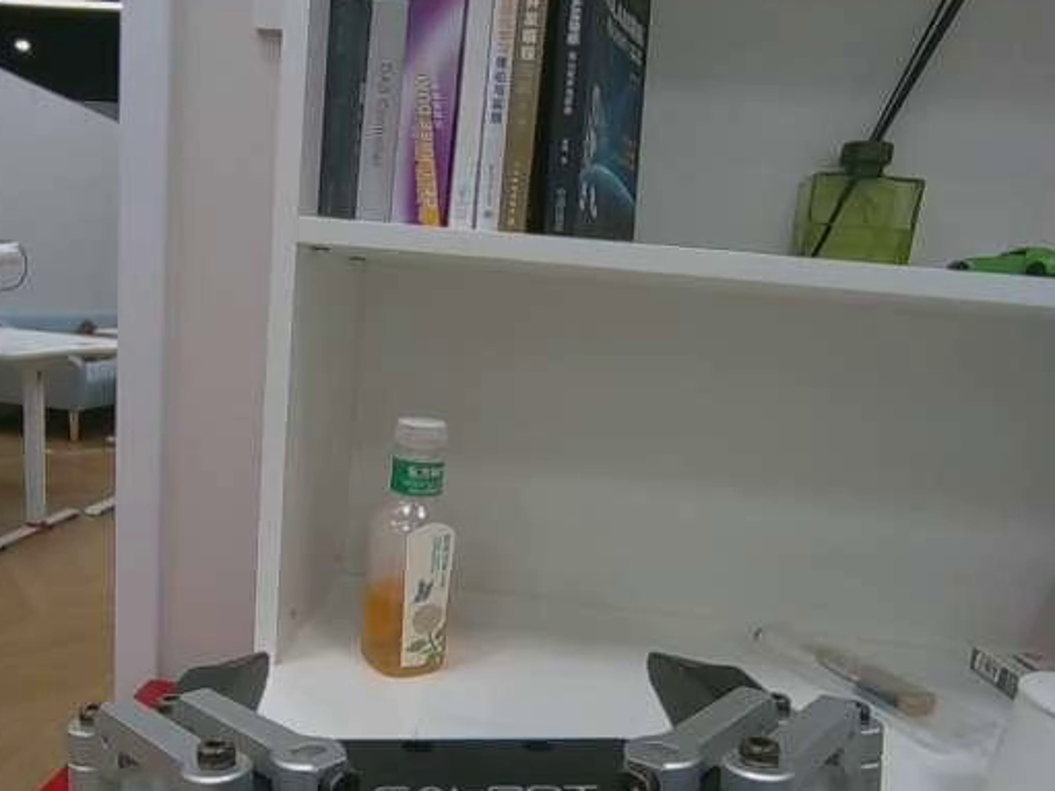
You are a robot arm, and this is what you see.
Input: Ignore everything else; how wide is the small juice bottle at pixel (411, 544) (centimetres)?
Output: 6.9 cm.
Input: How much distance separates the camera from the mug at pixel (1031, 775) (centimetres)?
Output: 48.8 cm.
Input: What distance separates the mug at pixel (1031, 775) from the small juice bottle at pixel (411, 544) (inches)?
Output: 16.5 in.
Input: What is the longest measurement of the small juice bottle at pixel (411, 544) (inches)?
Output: 8.1 in.
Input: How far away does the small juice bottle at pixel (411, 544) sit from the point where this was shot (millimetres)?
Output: 622 mm.
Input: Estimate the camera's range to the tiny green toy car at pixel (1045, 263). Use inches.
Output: 21.8 in.
